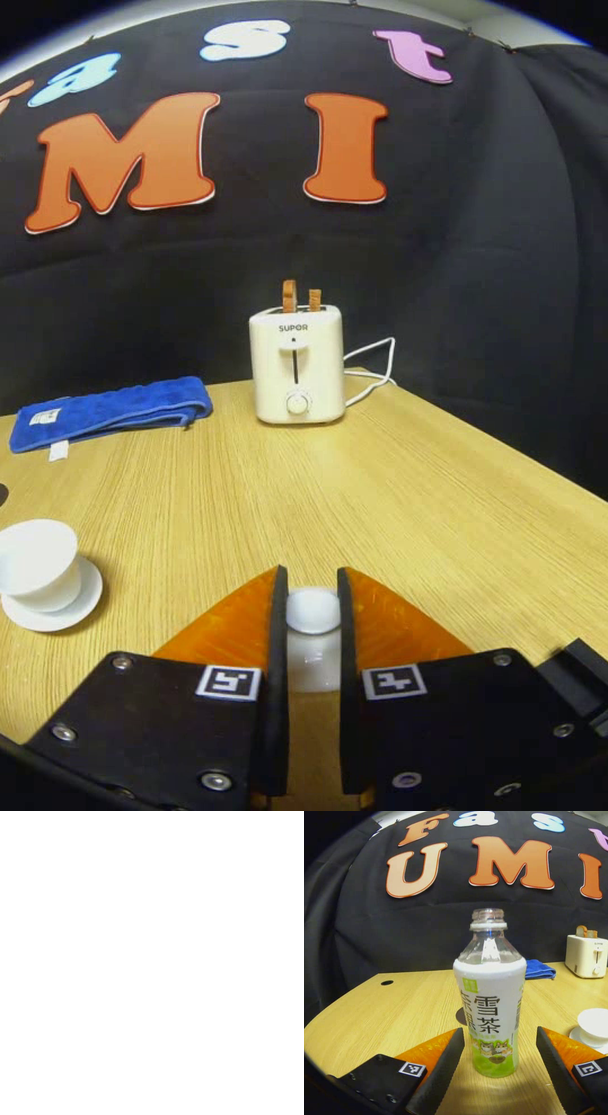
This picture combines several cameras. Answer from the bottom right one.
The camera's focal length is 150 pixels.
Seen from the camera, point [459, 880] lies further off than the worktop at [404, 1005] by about 13 cm.
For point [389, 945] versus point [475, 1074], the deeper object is point [389, 945].
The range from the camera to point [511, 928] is 57 cm.
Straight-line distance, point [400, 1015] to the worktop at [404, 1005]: 5 cm.
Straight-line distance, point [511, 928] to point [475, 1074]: 57 cm.
